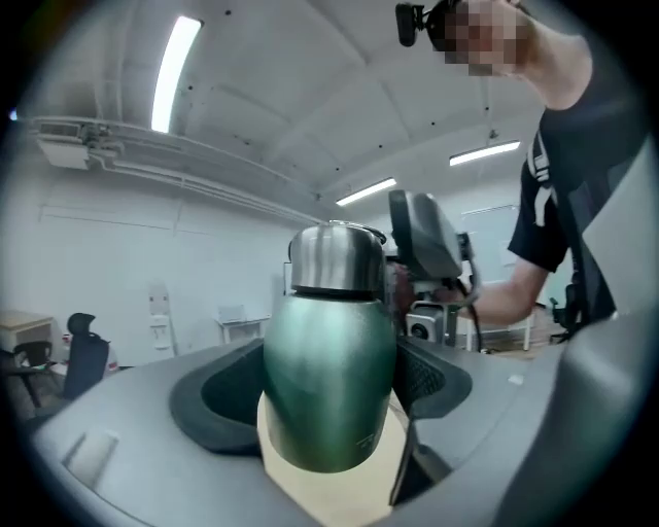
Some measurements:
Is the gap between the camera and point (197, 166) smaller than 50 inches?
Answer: nope
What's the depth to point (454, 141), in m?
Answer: 2.030 metres
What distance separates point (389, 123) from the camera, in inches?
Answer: 79.0 inches
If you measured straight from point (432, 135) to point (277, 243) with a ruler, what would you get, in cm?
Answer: 380.7 centimetres
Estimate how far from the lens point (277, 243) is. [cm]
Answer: 330.7 centimetres
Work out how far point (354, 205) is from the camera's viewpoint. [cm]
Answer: 431.4 centimetres
